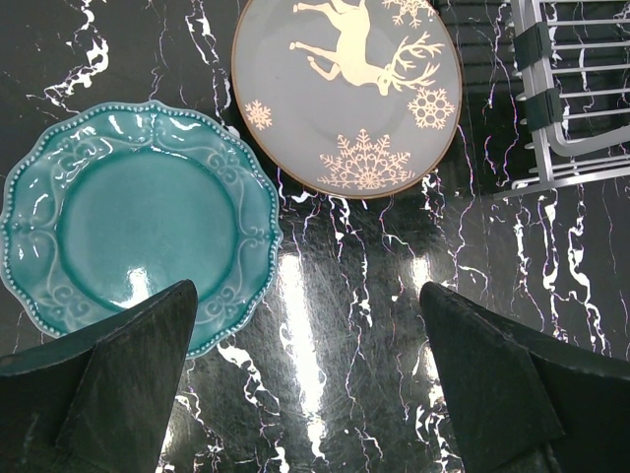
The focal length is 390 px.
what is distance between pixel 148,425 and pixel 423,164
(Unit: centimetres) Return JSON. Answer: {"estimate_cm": 31.2}
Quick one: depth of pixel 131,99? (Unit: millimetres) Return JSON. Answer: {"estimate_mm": 316}
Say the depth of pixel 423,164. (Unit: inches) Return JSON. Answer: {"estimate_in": 13.9}
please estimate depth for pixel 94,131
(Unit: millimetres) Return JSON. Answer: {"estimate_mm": 290}
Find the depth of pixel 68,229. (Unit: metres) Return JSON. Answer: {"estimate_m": 0.293}
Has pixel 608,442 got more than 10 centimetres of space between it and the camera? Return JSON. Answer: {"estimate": false}
